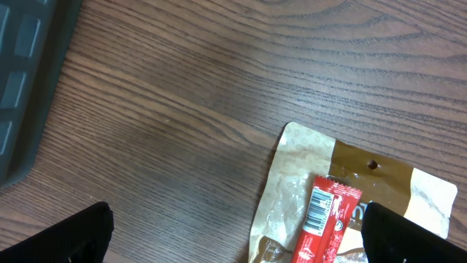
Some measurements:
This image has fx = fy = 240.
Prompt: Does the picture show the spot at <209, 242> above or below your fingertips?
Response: below

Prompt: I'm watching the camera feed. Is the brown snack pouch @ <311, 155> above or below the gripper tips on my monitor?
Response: above

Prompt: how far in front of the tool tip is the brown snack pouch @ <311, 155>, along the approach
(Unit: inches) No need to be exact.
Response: 4

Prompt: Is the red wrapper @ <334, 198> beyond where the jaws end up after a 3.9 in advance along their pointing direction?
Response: no

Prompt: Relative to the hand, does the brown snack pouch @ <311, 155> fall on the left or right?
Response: right

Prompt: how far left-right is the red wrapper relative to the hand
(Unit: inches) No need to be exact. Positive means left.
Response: -3

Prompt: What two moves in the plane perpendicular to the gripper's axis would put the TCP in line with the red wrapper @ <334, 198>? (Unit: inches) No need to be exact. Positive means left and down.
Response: [-3, 2]

